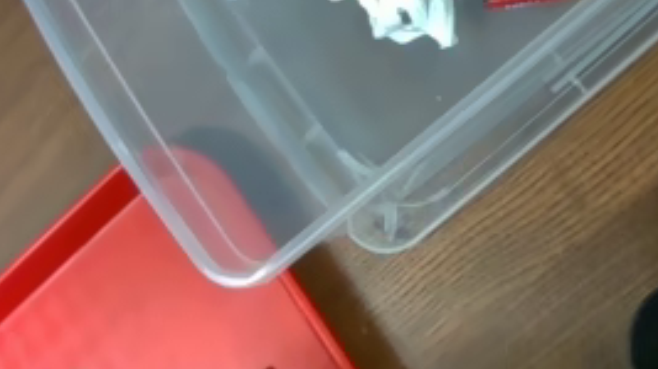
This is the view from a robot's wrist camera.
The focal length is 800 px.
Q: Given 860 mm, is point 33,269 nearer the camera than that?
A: Yes
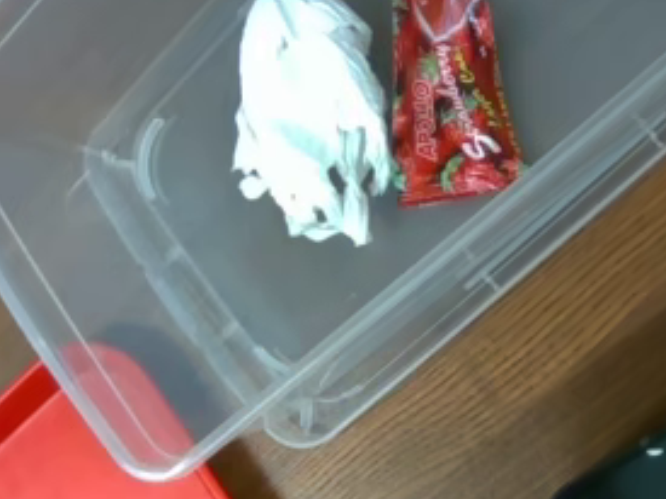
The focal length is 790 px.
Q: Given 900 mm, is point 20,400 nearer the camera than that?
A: Yes
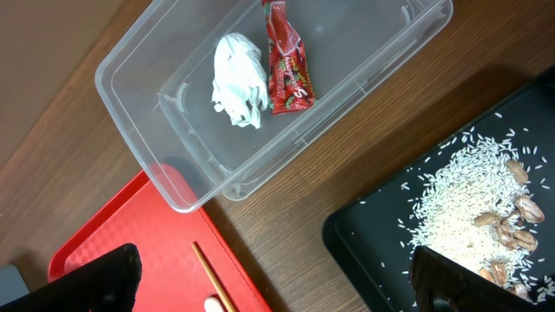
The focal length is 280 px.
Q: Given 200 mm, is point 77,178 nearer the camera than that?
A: No
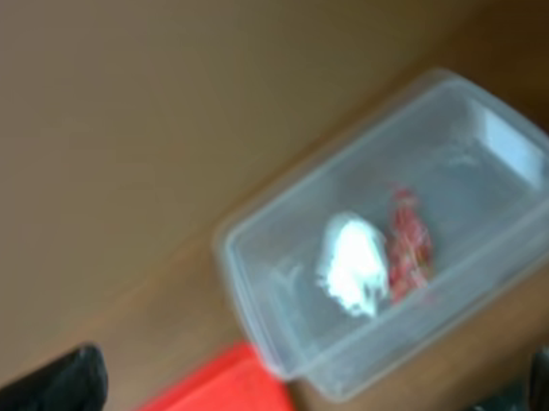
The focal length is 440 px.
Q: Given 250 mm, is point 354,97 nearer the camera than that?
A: No
